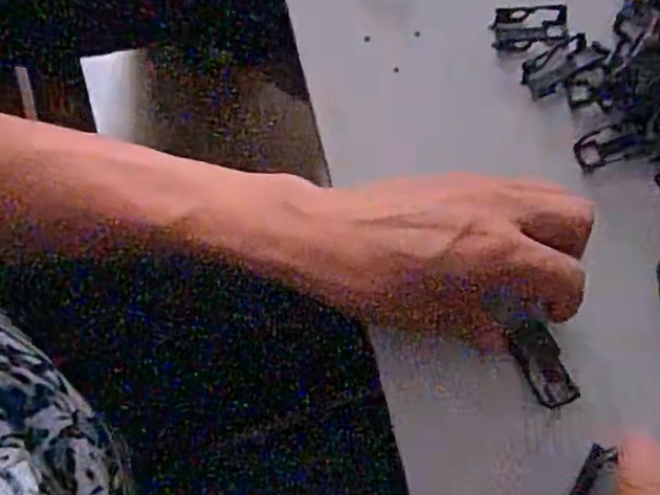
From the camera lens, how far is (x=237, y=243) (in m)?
0.287

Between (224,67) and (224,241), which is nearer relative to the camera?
(224,241)

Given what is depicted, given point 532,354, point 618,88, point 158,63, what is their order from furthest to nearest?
point 158,63 > point 618,88 > point 532,354

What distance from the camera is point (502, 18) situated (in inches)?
14.48

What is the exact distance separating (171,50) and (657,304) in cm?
48.0

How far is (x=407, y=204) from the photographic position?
284 millimetres

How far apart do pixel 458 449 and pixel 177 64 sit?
462mm

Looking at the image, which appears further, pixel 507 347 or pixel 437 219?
pixel 507 347

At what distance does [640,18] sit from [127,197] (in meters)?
0.278

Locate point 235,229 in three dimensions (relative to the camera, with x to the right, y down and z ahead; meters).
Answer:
(-0.040, -0.007, 0.288)

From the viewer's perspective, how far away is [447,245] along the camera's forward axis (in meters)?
0.273

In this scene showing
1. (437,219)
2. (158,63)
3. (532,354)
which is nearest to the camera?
(437,219)

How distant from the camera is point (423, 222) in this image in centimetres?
27.9

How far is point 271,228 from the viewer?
0.938 feet

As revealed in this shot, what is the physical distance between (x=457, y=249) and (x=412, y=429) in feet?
0.364

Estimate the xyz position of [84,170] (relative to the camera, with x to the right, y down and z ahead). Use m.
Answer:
(-0.109, -0.034, 0.306)

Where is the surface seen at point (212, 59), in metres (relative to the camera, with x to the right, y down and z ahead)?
(-0.109, -0.174, 0.644)

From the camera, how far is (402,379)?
0.337 metres

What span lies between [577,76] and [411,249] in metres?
0.156

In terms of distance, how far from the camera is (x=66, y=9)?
60.2cm

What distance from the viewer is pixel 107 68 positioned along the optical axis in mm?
641

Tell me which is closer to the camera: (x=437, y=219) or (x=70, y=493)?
(x=437, y=219)

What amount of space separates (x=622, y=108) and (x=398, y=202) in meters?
0.151
